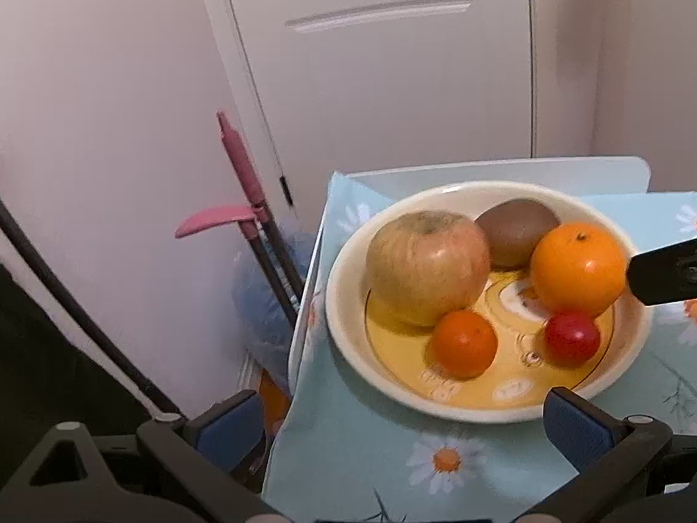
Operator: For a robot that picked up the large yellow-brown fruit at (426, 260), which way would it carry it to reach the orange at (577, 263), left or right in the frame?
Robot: right
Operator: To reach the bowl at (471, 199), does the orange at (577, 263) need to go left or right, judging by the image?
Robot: left
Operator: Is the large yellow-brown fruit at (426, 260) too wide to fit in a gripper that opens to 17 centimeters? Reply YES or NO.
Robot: NO
